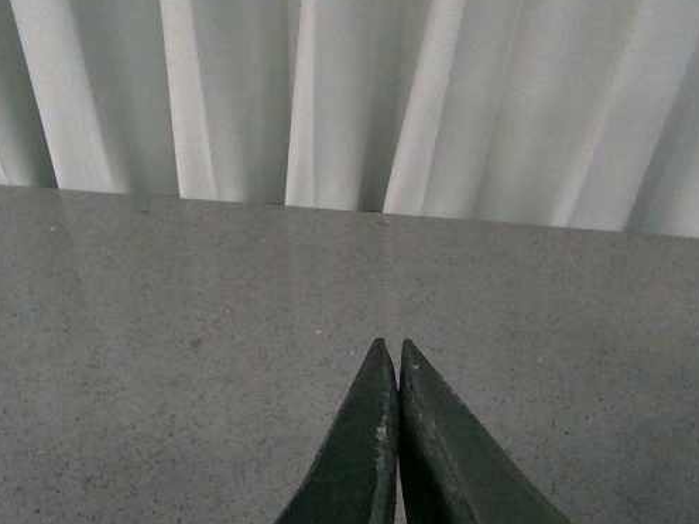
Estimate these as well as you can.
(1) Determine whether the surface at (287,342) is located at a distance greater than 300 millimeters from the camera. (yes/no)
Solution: Yes.
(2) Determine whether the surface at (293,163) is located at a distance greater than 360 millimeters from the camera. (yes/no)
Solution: Yes.
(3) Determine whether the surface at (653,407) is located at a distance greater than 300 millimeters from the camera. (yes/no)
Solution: Yes.
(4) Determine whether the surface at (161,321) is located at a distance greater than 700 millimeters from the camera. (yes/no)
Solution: No.
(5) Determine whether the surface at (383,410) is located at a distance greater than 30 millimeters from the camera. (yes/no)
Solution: Yes.
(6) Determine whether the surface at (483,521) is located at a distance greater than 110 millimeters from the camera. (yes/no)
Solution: No.
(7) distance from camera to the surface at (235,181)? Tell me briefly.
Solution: The surface at (235,181) has a depth from the camera of 667 millimeters.
